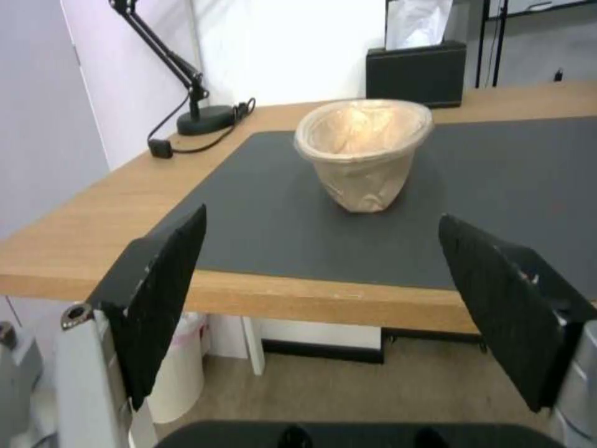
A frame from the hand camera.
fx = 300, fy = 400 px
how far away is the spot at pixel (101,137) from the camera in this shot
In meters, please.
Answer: About 1.015 meters from the camera.
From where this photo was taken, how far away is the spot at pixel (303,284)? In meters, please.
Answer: The depth is 0.273 meters.
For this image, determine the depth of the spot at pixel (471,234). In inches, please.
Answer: Estimated at 4.1 inches.
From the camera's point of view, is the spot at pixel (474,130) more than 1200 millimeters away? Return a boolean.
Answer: false
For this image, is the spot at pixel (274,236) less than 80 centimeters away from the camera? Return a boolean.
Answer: true
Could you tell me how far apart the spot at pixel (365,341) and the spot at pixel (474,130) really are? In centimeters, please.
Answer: Close to 81.0 centimeters.
